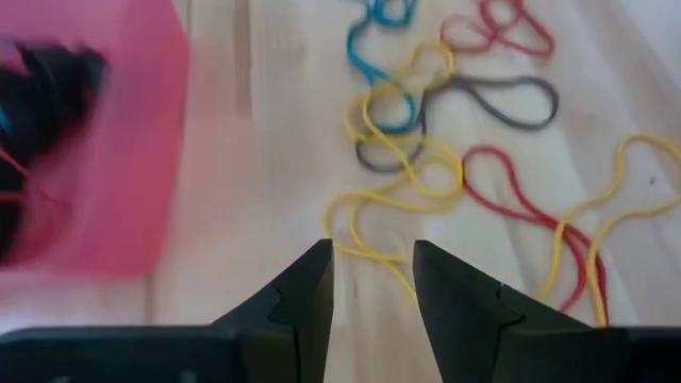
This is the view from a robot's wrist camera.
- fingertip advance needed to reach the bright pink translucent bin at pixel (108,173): 9.7 centimetres.
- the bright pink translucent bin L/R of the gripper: Left.
